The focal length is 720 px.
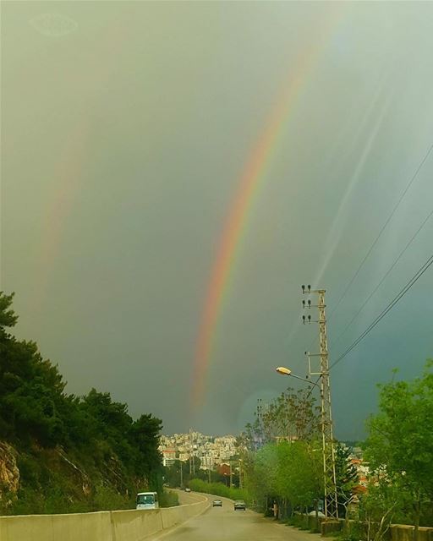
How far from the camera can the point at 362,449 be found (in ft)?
73.5

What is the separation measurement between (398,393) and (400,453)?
5.47 feet

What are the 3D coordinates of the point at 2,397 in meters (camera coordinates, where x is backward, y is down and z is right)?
(-49.72, 8.84, -14.83)

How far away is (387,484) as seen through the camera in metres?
21.4

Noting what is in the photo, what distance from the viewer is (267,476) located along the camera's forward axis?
7306 centimetres

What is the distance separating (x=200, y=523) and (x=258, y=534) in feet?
53.2

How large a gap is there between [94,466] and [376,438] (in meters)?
52.6

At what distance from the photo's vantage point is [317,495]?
1973 inches

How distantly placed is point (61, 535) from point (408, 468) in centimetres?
977

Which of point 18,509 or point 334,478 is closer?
point 18,509

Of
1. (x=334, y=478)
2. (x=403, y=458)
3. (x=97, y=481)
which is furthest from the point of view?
(x=97, y=481)

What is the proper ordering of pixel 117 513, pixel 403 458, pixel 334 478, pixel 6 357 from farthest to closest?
pixel 6 357
pixel 334 478
pixel 117 513
pixel 403 458

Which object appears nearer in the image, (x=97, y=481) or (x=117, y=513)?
(x=117, y=513)

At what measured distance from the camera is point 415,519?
70.1 feet

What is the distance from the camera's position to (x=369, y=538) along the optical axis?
22219 mm

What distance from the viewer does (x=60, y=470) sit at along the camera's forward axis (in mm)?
55188

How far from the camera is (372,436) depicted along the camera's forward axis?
2152 centimetres

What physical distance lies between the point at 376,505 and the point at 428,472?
252 centimetres

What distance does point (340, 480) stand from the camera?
145 ft

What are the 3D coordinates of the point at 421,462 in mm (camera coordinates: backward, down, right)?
(-19703, 5294, 5643)

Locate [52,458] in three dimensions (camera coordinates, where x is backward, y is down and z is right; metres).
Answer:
(-55.25, 14.52, -12.69)

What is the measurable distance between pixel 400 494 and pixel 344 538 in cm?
471

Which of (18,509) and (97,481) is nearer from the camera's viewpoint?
(18,509)
